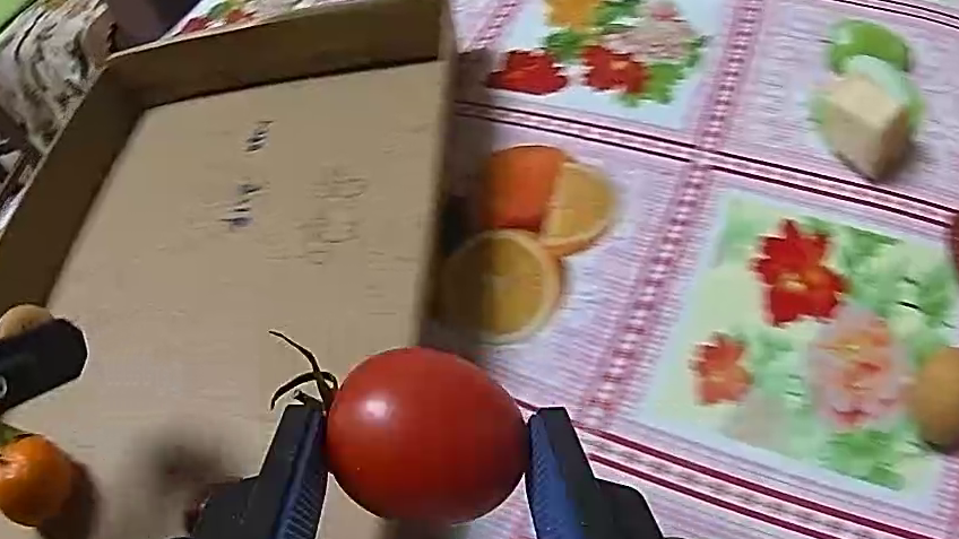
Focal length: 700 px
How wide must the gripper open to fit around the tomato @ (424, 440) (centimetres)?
3.3 centimetres
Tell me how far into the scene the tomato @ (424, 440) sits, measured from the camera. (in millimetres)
106 millimetres
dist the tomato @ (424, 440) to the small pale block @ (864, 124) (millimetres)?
199 millimetres
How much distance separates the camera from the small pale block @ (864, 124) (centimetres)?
20.7 centimetres
